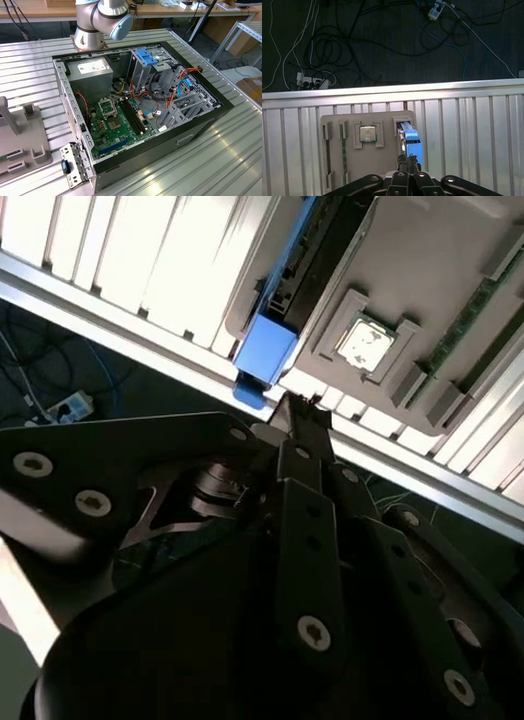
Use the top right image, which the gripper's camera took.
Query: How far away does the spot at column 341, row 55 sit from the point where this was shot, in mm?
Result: Roughly 1177 mm
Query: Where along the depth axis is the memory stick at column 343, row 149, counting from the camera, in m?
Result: Roughly 0.337 m
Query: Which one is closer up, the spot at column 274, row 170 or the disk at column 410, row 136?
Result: The disk at column 410, row 136
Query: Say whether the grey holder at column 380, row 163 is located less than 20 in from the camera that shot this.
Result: Yes
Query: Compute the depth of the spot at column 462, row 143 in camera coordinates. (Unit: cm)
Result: Roughly 37.0 cm
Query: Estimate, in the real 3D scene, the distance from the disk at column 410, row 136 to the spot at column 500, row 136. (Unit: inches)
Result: Roughly 11.2 in
